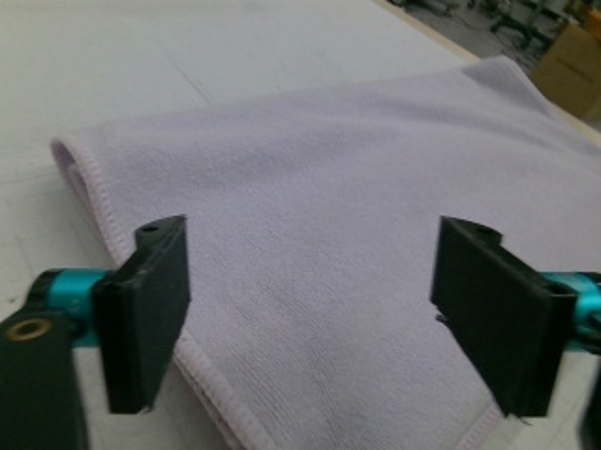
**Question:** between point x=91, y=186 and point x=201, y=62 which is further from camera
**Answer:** Point x=201, y=62.

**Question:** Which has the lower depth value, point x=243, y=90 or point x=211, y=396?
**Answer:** Point x=211, y=396.

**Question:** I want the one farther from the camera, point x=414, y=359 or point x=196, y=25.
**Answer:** Point x=196, y=25.

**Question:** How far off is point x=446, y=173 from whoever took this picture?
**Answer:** Roughly 0.251 meters.

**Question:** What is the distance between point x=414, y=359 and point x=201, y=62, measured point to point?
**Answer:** Roughly 0.230 meters.

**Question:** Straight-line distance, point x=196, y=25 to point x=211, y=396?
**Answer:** Roughly 0.306 meters.

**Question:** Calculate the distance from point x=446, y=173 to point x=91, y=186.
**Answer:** Roughly 0.197 meters.

